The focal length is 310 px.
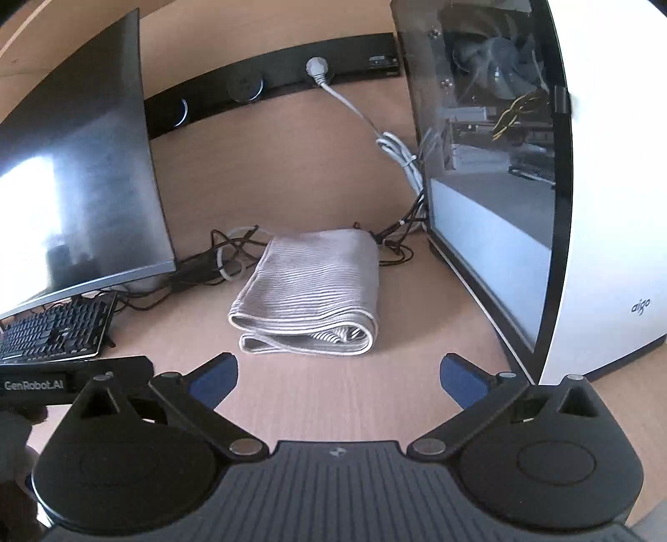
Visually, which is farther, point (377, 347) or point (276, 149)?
point (276, 149)

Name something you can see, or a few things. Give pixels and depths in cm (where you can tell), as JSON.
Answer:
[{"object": "white glass-sided computer case", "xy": [542, 200]}, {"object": "black power strip", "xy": [271, 84], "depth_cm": 43.9}, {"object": "folded cloth", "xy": [313, 292], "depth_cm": 33.1}]

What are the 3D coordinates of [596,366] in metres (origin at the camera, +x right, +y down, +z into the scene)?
(0.215, 0.068, 0.186)

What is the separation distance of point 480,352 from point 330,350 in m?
0.153

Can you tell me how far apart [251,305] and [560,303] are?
0.290 m

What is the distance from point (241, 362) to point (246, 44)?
0.519m

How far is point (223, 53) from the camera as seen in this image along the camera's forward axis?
40.9cm

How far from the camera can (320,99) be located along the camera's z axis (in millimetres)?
466

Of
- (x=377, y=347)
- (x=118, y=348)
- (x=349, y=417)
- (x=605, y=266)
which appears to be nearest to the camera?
(x=605, y=266)

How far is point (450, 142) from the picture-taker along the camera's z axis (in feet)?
1.069

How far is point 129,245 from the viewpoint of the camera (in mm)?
377

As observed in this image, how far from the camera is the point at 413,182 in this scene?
0.522 metres

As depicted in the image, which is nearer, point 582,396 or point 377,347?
point 582,396

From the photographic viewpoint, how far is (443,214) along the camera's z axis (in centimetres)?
41.9

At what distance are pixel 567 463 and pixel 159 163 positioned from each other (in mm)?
667

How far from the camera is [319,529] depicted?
0.037m

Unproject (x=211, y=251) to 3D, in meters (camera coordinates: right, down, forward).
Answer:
(-0.247, -0.064, 0.559)

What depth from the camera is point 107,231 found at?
36.9 cm
